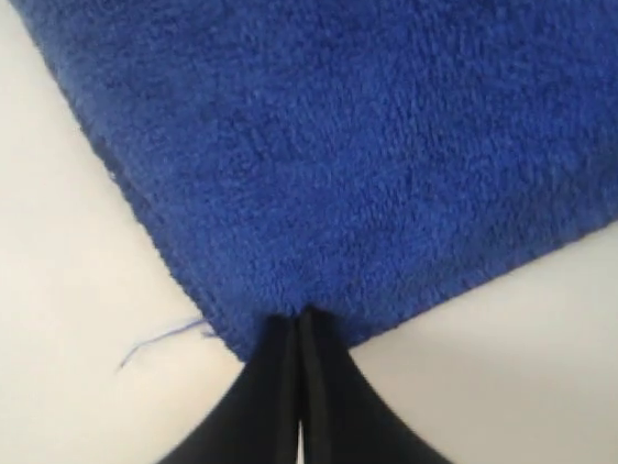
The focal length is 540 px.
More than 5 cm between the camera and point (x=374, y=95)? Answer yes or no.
yes
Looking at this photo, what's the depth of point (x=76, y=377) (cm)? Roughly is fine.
13
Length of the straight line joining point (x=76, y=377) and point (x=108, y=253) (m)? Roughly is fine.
0.03
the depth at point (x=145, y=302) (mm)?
122
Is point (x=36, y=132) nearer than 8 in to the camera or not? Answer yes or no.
yes
